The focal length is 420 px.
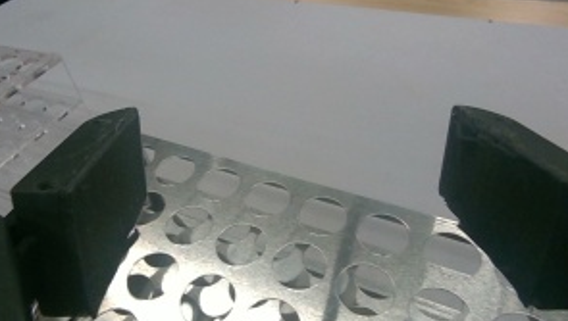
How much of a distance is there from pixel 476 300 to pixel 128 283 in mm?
116

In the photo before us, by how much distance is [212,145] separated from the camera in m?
0.31

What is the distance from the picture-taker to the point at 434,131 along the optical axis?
301mm

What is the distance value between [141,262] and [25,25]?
47.0cm

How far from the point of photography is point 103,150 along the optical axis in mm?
77

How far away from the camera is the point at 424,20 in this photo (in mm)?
414

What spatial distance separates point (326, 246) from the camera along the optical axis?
15.4 cm

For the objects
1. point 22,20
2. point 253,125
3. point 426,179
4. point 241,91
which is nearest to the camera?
point 426,179

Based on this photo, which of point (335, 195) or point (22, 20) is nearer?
point (335, 195)

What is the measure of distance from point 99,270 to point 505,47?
39.1cm

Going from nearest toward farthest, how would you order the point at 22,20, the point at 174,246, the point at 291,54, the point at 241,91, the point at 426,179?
the point at 174,246, the point at 426,179, the point at 241,91, the point at 291,54, the point at 22,20

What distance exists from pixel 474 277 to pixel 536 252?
0.234 ft

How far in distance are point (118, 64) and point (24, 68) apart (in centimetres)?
13.2

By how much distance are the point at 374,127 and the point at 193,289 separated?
20.2 cm

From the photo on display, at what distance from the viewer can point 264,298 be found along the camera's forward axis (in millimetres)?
141

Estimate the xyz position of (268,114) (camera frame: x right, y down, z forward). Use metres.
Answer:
(-0.012, -0.037, 0.329)

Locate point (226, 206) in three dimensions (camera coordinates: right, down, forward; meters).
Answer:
(-0.024, 0.018, 0.170)

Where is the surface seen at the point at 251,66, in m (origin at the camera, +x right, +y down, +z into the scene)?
(-0.030, -0.087, 0.381)

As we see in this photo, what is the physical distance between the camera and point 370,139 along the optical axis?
0.30 metres

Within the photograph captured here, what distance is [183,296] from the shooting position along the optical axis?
143 millimetres

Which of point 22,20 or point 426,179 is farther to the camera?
point 22,20

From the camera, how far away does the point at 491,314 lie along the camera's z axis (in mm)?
133
